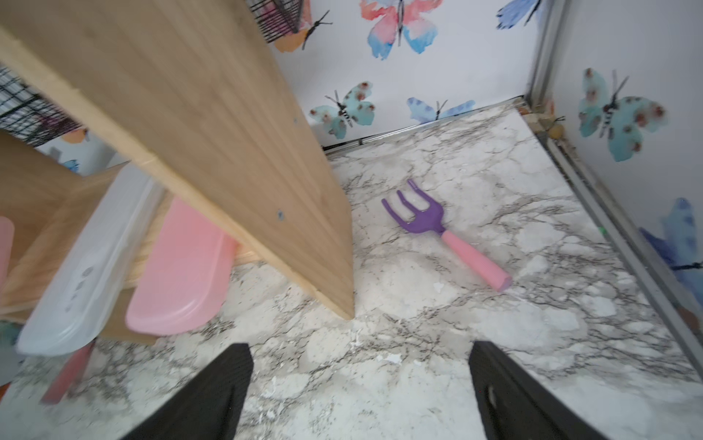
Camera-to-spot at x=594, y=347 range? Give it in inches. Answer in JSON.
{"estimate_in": 10.5}
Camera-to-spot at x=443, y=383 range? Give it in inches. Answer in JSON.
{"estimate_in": 11.4}
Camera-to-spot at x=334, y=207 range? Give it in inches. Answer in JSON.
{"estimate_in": 14.6}
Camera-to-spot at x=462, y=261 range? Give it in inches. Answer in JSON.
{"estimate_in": 14.0}
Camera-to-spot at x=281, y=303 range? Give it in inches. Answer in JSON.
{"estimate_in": 16.3}
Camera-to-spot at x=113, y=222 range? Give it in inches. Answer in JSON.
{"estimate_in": 10.1}
